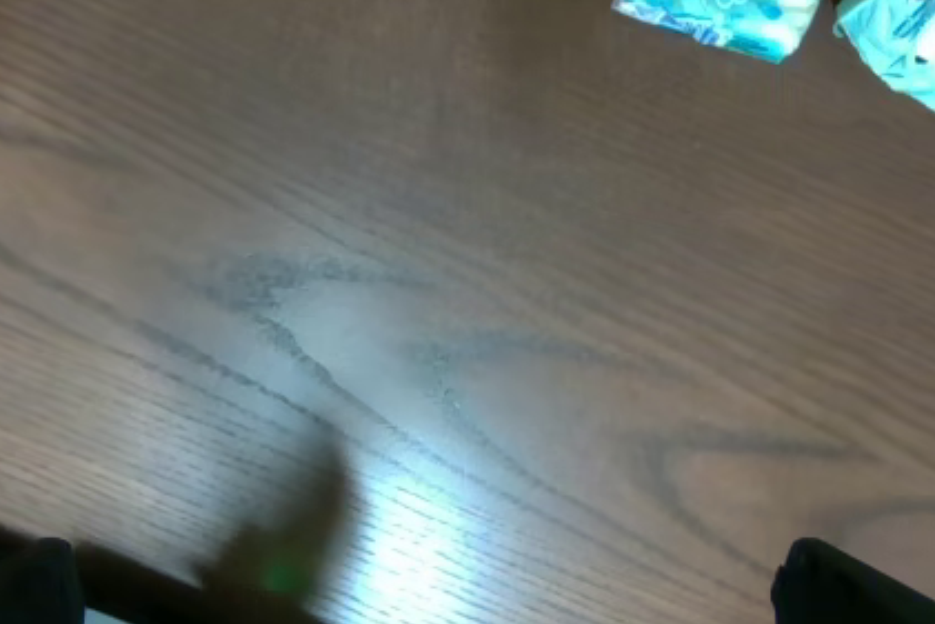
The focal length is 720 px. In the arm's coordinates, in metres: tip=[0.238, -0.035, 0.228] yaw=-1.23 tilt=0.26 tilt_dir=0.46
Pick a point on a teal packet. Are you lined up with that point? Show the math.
Teal packet: at (927, 5)
Where the gripper would land: (432, 301)
Offset right in the image ≈ 0.177 m
Offset up in the image ≈ 0.119 m
Image right, in the arm's axes = (cos(yaw), sin(yaw)) = (cos(-1.23), sin(-1.23)) = (0.334, -0.942)
Image up, in the arm's axes = (-sin(yaw), cos(yaw)) = (0.942, 0.334)
Move = offset right × image right + offset up × image up = 0.177 × (0.334, -0.942) + 0.119 × (0.942, 0.334) = (0.171, -0.127) m
New position = tip + move = (0.238, -0.035) + (0.171, -0.127) = (0.409, -0.162) m
Length of the move = √(0.171² + (-0.127)²) = 0.213 m
Lined up (within 0.02 m)? 0.213 ≥ 0.02, so no
